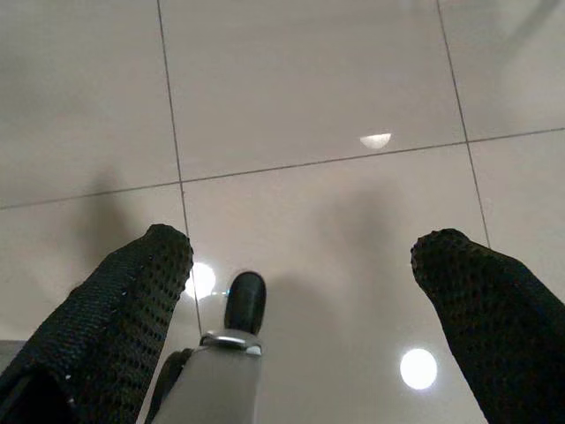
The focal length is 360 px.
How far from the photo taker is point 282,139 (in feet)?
2.15

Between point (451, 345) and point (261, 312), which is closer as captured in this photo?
point (451, 345)

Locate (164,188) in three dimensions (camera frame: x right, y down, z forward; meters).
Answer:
(-0.211, -0.034, 0.640)

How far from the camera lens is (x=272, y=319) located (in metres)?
0.62

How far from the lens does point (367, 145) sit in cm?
66.1

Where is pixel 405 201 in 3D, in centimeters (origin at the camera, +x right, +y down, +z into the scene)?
(22.8, -1.0, 64.9)

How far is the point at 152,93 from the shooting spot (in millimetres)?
662

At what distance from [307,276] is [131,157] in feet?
1.26

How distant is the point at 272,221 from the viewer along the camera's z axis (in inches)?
25.12

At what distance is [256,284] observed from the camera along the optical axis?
612 mm

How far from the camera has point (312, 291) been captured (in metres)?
0.63

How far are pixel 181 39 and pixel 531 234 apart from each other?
75.4 centimetres

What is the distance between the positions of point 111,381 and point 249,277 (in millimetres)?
562

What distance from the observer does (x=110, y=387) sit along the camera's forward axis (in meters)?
0.06

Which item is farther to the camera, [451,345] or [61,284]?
[61,284]

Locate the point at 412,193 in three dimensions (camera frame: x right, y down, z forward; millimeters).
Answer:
(242, -25, 652)

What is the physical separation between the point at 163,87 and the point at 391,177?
18.03 inches

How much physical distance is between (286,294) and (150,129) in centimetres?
38.9

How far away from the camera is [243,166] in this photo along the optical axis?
64.8 cm

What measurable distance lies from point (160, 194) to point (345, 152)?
347 mm

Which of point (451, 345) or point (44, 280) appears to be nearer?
point (451, 345)
